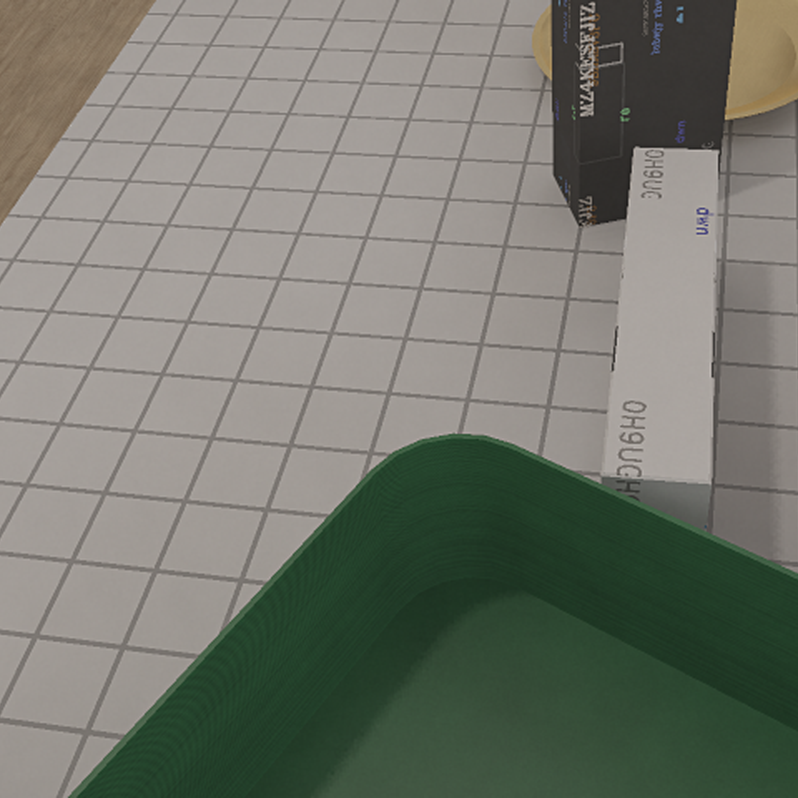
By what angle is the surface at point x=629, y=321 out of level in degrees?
0 degrees
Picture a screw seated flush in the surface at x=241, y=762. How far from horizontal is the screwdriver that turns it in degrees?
0 degrees
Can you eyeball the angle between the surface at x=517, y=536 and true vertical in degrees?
0 degrees
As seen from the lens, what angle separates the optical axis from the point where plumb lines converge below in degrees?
45 degrees
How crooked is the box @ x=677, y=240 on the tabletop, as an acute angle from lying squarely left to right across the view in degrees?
79 degrees
